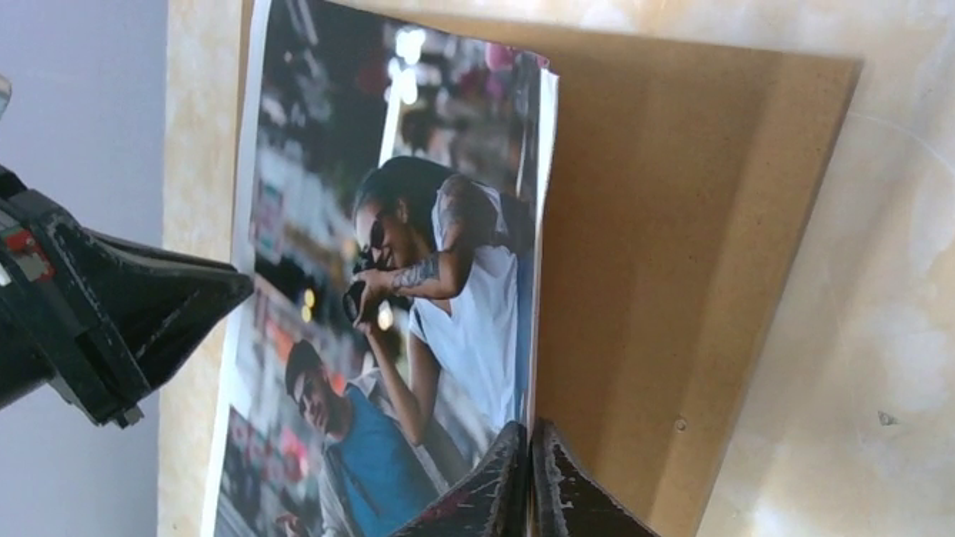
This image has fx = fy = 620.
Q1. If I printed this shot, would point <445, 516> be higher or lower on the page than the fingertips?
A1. lower

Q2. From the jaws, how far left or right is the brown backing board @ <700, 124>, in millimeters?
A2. right: 45 millimeters

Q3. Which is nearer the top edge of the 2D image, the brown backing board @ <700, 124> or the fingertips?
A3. the brown backing board @ <700, 124>

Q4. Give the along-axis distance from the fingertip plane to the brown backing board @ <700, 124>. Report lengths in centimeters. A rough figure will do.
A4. about 7 centimeters

